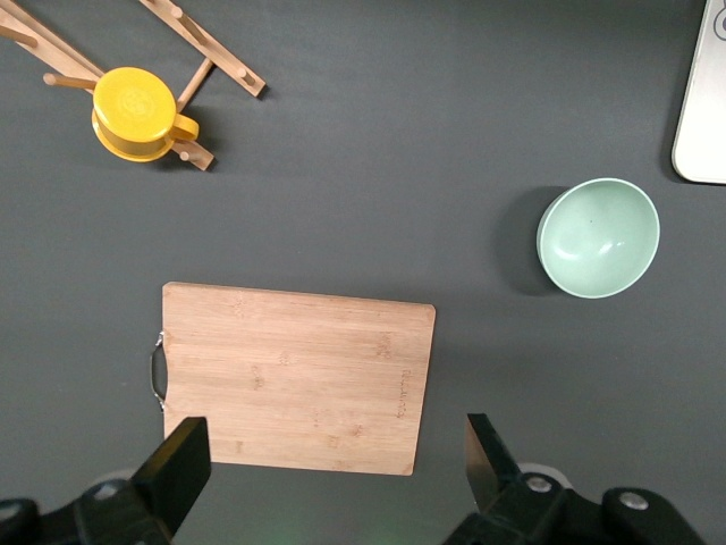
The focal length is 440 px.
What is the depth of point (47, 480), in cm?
59.2
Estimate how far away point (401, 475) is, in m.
0.594
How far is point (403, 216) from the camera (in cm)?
52.7
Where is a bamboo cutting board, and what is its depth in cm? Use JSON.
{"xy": [306, 380], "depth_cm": 55.8}
